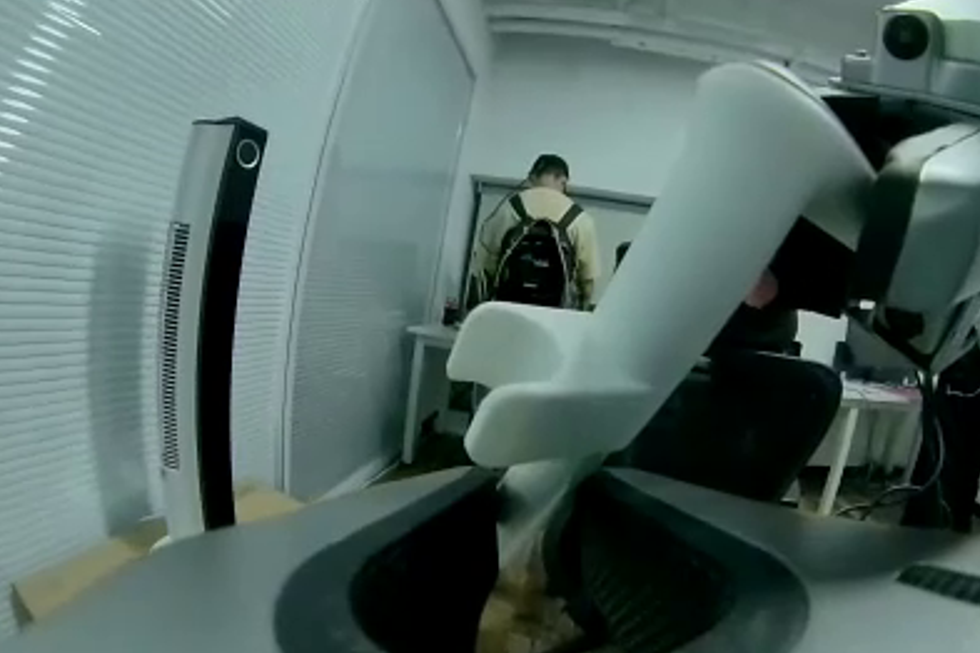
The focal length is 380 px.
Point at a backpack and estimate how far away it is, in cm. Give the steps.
Location: (537, 247)
Opposite edges: (502, 246), (573, 259)
Apparent size = sqrt((573 - 502)^2 + (259 - 246)^2) = 72 px
Real size: about 29.5 cm
Distance = focal length * real size / apparent size = 380 * 29.5 / 72 = 155.7 cm
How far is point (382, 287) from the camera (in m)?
1.616
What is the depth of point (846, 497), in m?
1.915
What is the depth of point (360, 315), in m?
1.462
